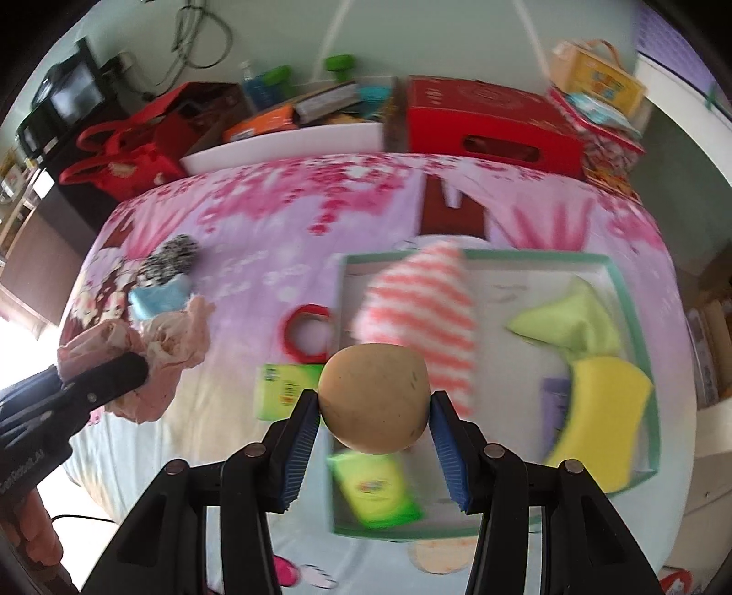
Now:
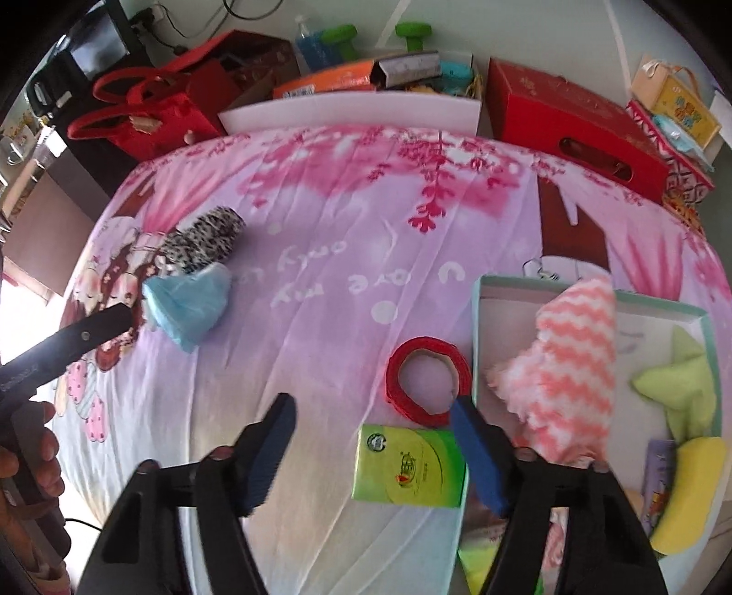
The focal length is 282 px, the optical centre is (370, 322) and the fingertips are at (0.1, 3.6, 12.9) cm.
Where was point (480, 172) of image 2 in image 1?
[373, 182]
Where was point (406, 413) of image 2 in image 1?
[292, 356]
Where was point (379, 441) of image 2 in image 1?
[272, 375]
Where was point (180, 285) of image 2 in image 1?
[155, 291]
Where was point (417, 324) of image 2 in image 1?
[307, 298]
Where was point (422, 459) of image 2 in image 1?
[298, 384]
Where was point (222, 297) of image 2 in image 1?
[184, 297]
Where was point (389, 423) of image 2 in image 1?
[281, 363]
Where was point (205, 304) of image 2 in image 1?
[172, 303]
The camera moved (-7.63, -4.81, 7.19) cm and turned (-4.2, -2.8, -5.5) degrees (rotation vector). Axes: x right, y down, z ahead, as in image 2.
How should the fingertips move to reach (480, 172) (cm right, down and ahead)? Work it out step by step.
Same point in image 1: (373, 182)
Lens distortion: too large to triangulate
Depth by eye ~ 24.5 cm
Right of the camera ~ 11.3 cm
Down from the camera ~ -15.6 cm
From the fingertips = (right, down, depth) - fingertips = (11.3, -15.6, 24.5) - (0.1, 3.6, 12.9) = (11.2, -19.2, 11.6) cm
Is that point where the fingertips would close? no
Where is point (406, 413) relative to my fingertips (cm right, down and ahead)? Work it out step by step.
Same point in image 1: (292, 356)
Lens distortion: small
Without the rotation = (292, 356) rotated by (4.2, 2.8, 5.5) degrees = (305, 328)
Disparity in x = 305 - 406 = -101 px
Pixels from centre = 305 - 370 = -65 px
Depth = (focal length * move right - pixels from centre * move ahead) / disparity = (282 * (-7.63) - (-65) * 7.19) / (-101) = (-2151.66 - (-467.35)) / (-101) = -1684.31 / (-101) = 16.7 cm
Right of the camera ~ 2.2 cm
Down from the camera ~ 5.5 cm
From the fingertips = (right, down, depth) - fingertips = (2.2, 5.5, 16.7) - (0.1, 3.6, 12.9) = (2.1, 1.9, 3.8) cm
Is that point where the fingertips would close? no
